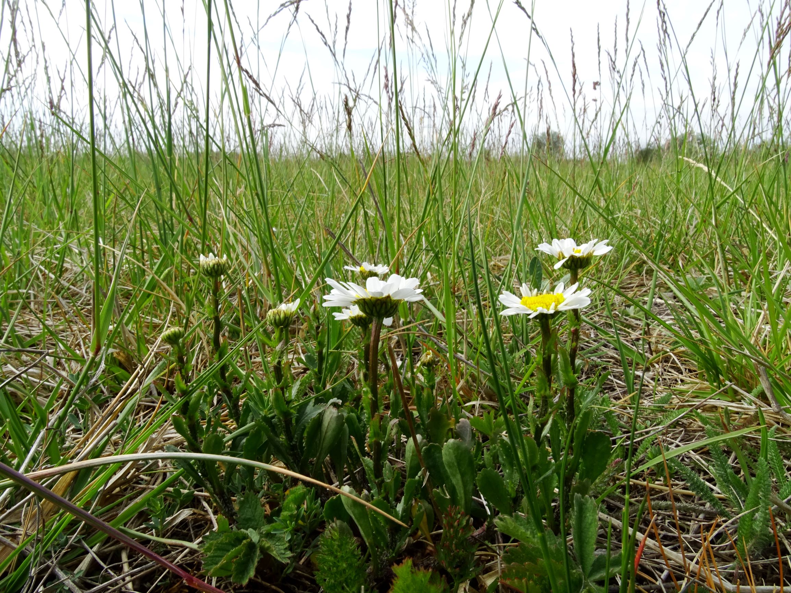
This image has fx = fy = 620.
> Estimate how far from the lens the surface at [309, 450] is. I need it in millimetres. Reply in plain English.
It's about 266mm away.
> Report the depth value at the green serrated leaf at [584, 530]. I need it in millimetres. Reply in plain English.
Depth: 221mm.
> Tell me how far into the scene the flower stem at [374, 395] sits, measured from the camera. I need it in millimetres. Reply in plain English.
Approximately 253mm.
> Give the 3D distance separating the flower stem at [374, 395] and the green serrated leaf at [584, 530]. I need it in millimetres. Reply in plain English.
~93mm
